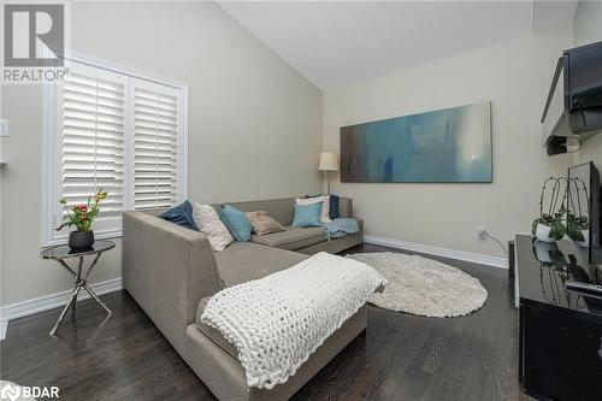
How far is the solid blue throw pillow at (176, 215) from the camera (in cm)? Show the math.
Endpoints: (158, 215), (198, 229)
Real span: about 37.2 cm
Span in pixels = sqrt((198 - 158)^2 + (229 - 215)^2) = 42 px
Focal length: about 260 px
Distance from the camera = focal length * real span / span in pixels = 260 * 37.2 / 42 = 230.3 cm
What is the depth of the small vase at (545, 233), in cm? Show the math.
Endpoints: (535, 237), (554, 237)
Real span: about 15.3 cm
Span in pixels = 554 - 535 = 19 px
Distance from the camera = focal length * real span / span in pixels = 260 * 15.3 / 19 = 209.4 cm
